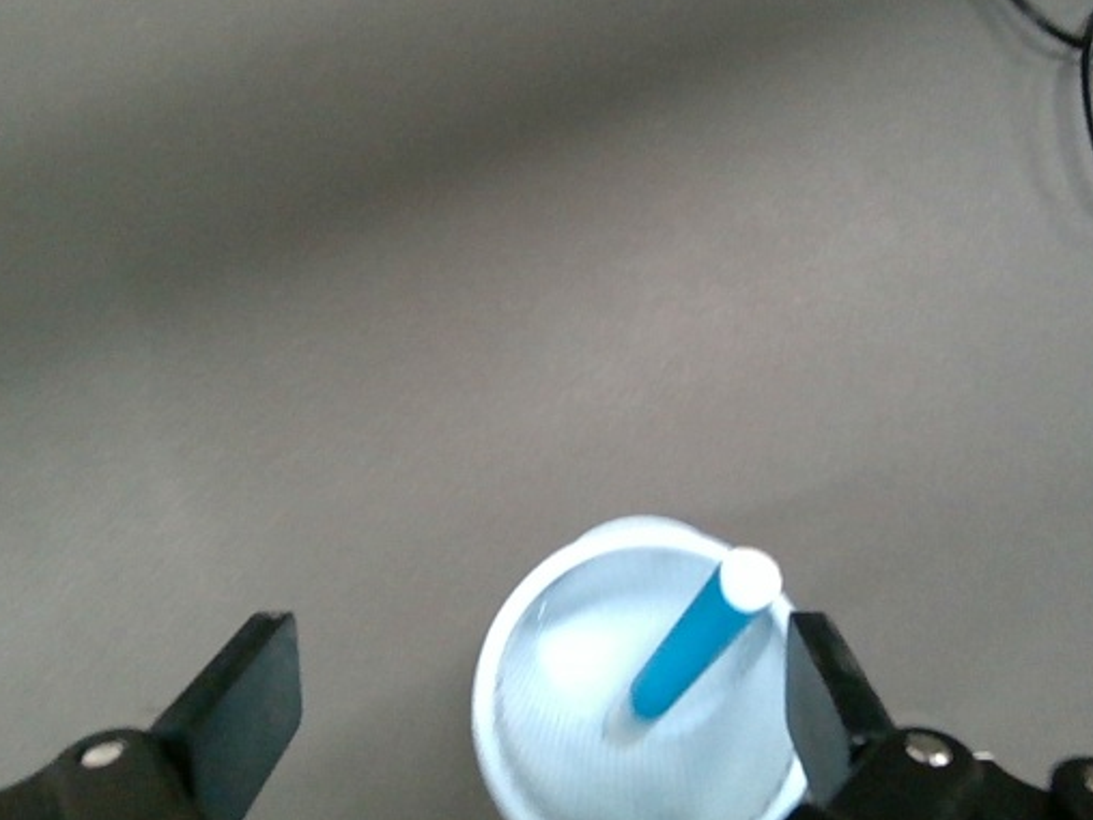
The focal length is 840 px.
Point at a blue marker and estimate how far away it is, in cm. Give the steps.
Pixel: (693, 646)
Opposite edges: (680, 615), (720, 654)
Apparent size = √((720 - 680)² + (654 - 615)²) = 56 px
Physical size ≈ 1.4 cm
Depth = focal length · physical size / apparent size = 840 · 1.4 / 56 = 21.0 cm
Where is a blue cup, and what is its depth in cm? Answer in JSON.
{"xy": [575, 743], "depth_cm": 27.8}
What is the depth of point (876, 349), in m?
0.326
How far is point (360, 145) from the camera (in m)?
0.348
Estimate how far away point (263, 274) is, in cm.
34.0
